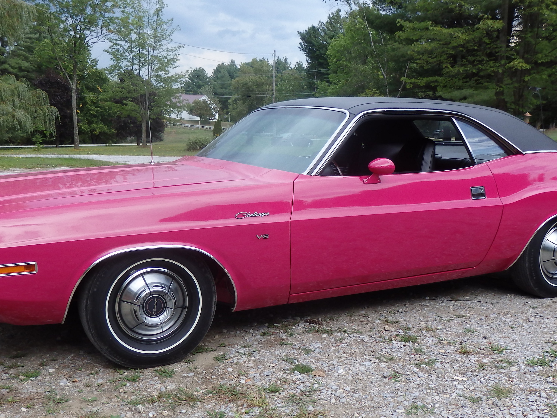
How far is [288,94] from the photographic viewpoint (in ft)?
201

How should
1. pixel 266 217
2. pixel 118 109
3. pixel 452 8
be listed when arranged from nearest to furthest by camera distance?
pixel 266 217, pixel 452 8, pixel 118 109

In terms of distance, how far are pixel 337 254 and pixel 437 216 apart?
782 mm

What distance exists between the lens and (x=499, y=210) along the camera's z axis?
12.6 feet

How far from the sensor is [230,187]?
3.13m

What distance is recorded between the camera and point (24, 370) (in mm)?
2899

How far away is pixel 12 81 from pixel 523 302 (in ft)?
86.9

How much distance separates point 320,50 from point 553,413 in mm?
54623

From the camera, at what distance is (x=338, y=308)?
3974mm

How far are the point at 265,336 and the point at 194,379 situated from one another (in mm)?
693

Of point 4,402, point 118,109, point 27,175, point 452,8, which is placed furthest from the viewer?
point 118,109

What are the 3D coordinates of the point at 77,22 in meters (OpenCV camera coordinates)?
(-12.97, -12.04, 35.91)

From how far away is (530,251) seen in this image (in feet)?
13.5

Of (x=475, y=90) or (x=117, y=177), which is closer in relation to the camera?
(x=117, y=177)

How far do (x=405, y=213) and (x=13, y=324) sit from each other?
2341 millimetres

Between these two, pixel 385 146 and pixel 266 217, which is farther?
pixel 385 146

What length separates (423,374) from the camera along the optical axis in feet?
9.61

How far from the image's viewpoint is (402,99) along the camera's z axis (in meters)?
4.01

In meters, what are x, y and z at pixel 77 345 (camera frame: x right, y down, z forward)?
(-1.17, 0.80, 3.26)

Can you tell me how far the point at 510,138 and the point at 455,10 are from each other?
50.1ft

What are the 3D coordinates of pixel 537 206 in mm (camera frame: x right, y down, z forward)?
(1859, -20, 3969)

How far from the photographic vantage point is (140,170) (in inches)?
146

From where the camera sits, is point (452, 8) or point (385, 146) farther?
point (452, 8)
